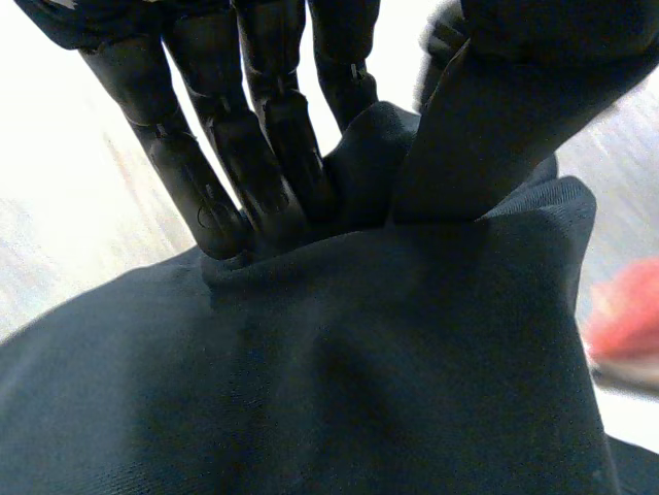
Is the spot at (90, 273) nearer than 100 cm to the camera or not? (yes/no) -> Yes
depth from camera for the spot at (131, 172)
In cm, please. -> 68.0
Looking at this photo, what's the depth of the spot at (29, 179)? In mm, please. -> 623
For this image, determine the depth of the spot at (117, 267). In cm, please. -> 63.0
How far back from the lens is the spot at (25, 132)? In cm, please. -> 64.0
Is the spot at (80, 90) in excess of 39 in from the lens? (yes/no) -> No
